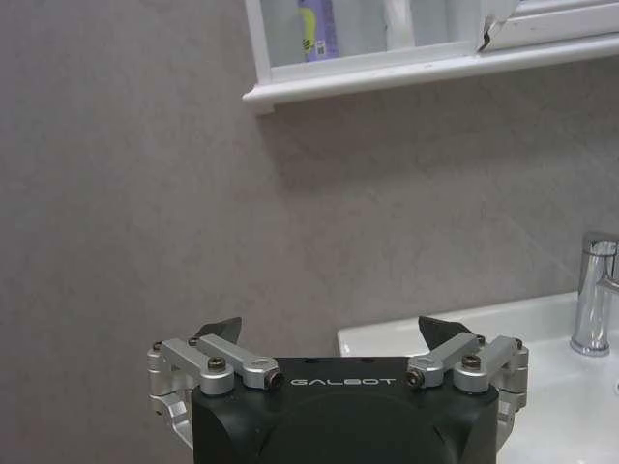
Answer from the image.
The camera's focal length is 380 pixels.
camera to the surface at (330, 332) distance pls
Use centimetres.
65.1 centimetres
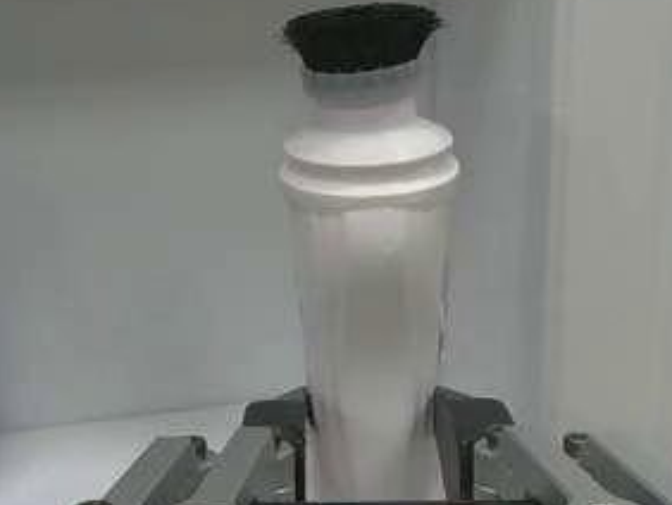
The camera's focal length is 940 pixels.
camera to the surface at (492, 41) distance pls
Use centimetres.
26.2 centimetres
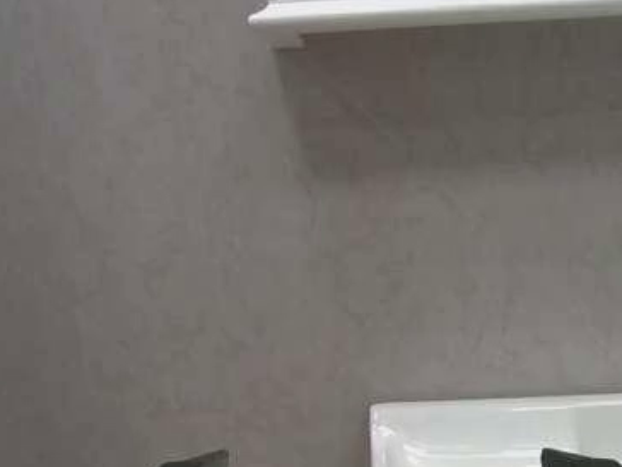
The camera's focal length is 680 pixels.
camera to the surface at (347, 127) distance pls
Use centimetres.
67.0 centimetres
